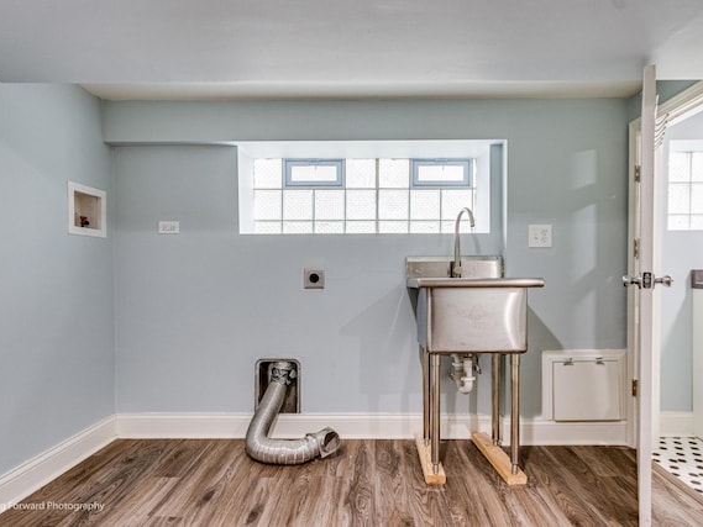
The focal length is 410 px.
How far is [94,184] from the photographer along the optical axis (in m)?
2.08

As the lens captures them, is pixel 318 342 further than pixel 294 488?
Yes

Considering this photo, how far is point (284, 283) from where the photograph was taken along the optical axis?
2224mm

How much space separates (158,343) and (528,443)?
2022 millimetres

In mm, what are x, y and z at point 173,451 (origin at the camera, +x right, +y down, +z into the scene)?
(-892, 941, 2067)

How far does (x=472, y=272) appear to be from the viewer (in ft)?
7.17

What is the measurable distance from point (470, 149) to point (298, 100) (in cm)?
98

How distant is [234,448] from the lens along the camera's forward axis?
210cm

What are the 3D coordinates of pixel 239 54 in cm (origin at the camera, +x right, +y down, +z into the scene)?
(-37, -69, 137)

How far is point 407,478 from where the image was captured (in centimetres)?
178

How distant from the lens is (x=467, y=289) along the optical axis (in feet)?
5.54

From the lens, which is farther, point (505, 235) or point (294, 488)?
point (505, 235)

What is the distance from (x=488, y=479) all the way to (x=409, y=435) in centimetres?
50

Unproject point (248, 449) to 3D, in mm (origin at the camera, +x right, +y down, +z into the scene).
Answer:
(-490, 890, 1972)

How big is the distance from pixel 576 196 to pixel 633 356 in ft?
2.82

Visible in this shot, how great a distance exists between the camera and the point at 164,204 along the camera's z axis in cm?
224

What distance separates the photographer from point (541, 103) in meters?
2.15

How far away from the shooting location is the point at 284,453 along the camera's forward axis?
1.90 metres

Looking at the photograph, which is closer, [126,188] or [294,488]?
[294,488]

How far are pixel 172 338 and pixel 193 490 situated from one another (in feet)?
2.68

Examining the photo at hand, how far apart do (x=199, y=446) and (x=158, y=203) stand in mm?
1302
